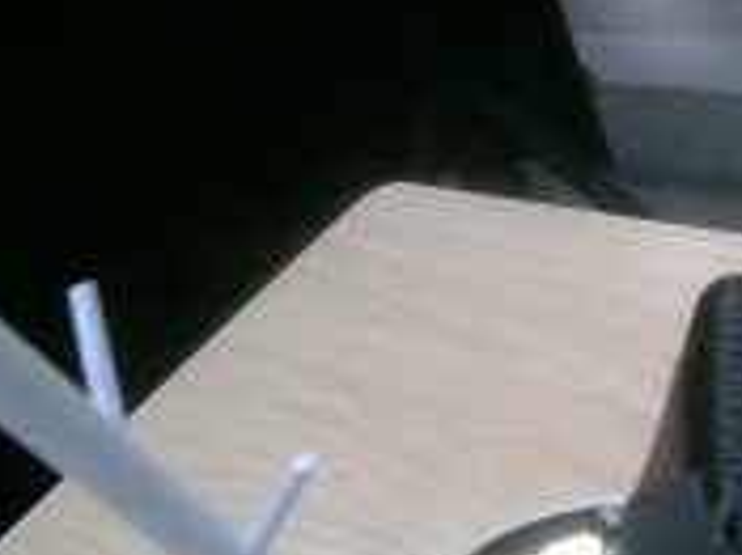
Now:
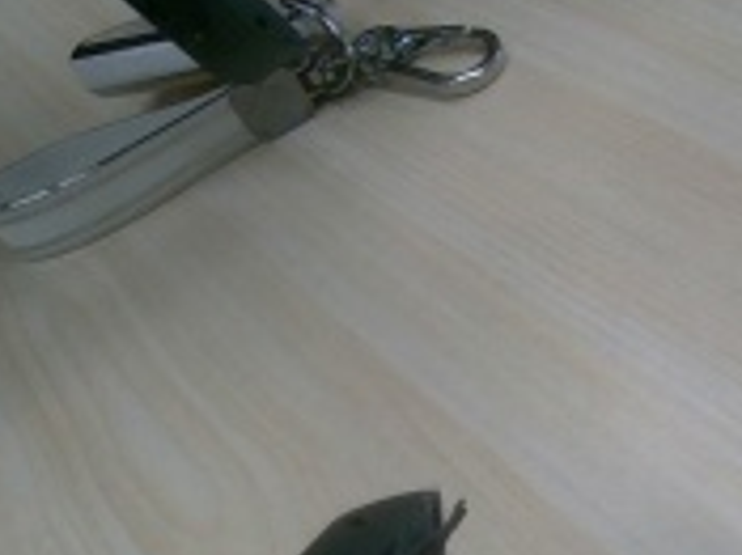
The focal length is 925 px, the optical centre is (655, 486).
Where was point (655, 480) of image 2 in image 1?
out of view
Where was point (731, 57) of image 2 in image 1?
out of view
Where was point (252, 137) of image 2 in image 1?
out of view
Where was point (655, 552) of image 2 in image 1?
out of view
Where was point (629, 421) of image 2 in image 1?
out of view
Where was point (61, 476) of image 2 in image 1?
out of view
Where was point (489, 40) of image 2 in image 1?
out of view
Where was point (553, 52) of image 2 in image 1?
out of view
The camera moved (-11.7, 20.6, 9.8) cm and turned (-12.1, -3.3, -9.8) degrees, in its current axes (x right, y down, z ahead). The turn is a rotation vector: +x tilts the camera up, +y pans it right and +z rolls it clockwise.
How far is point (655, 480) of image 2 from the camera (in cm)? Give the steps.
Same point in image 1: out of view, so can't triangulate
Depth by eye ≈ 16.4 cm
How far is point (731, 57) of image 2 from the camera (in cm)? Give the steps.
Same point in image 1: out of view, so can't triangulate
Depth by eye ≈ 21.3 cm
